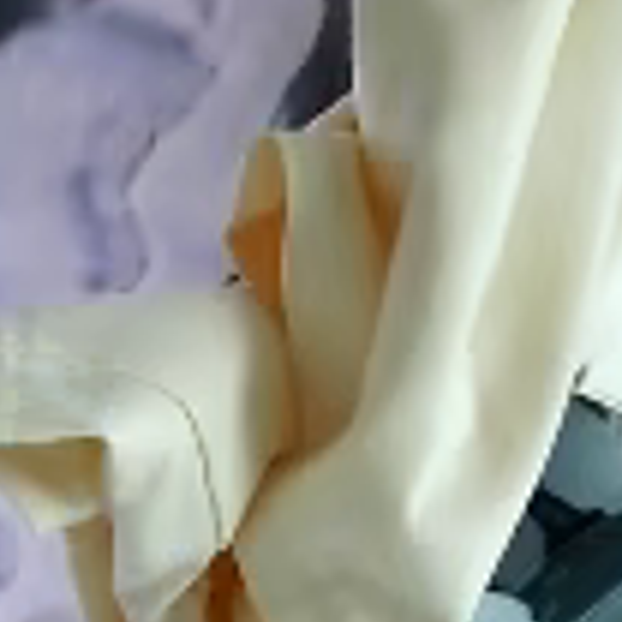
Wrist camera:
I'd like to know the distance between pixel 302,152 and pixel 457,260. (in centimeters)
approximately 3.6 cm

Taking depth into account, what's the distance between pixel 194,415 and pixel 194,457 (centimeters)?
approximately 0.8 cm

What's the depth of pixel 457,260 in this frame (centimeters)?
approximately 24.8 cm

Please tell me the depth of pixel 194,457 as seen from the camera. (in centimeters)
approximately 23.9 cm

